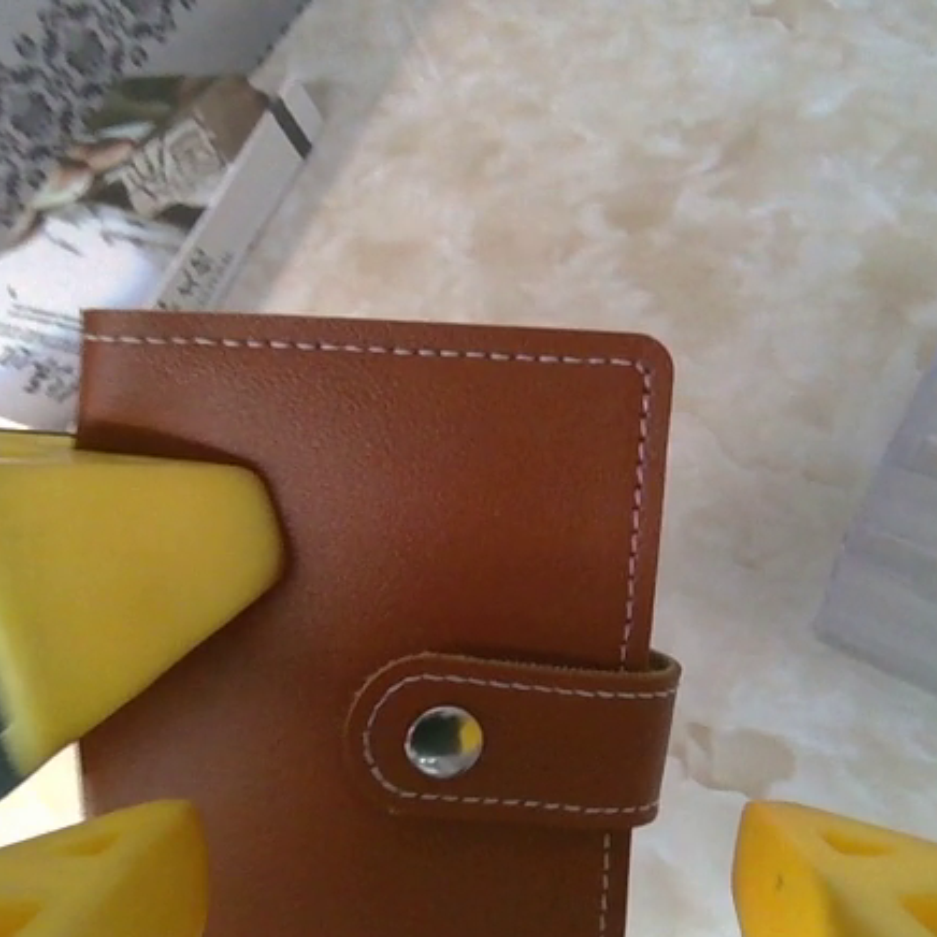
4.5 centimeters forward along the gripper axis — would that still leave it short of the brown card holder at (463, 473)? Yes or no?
no
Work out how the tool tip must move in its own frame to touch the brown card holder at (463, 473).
left 0.1 centimeters, then up 3.2 centimeters, then forward 3.1 centimeters
